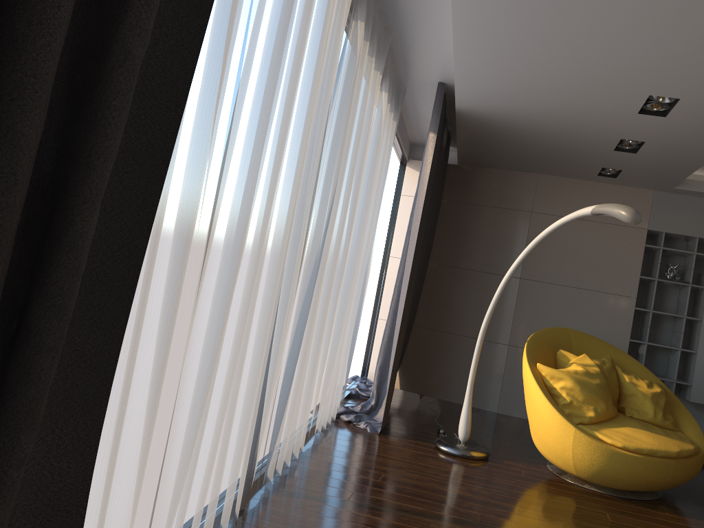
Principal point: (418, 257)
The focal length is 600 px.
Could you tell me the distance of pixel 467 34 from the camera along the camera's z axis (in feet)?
10.7

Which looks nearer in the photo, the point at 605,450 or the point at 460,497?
the point at 460,497

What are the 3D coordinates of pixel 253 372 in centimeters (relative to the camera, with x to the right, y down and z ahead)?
(-65, 45, 238)

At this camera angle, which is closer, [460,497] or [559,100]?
[460,497]

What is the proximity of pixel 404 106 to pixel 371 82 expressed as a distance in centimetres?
172

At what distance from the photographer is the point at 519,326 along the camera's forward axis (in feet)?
20.3

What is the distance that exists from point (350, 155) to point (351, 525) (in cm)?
197

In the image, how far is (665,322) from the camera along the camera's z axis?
6.31 m

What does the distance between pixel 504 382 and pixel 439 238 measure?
1662 millimetres

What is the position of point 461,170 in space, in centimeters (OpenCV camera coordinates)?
(47, -94, 654)

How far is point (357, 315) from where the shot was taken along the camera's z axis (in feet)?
15.8

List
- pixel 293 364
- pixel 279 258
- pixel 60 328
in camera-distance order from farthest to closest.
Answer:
pixel 293 364 → pixel 279 258 → pixel 60 328

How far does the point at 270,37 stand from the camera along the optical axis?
1962mm

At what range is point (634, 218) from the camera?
10.7ft

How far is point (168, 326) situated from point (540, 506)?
8.69 ft

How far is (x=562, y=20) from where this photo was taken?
9.62 ft

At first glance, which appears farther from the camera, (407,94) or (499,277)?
(499,277)

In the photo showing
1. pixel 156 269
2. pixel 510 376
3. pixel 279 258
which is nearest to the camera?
pixel 156 269

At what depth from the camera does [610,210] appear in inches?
133

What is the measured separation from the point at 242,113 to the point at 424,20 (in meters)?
2.04

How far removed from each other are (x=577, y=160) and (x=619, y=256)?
1.21 metres

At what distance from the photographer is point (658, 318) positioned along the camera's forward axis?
20.7 feet

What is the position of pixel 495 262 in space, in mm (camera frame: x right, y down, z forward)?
(802, 52, 6316)
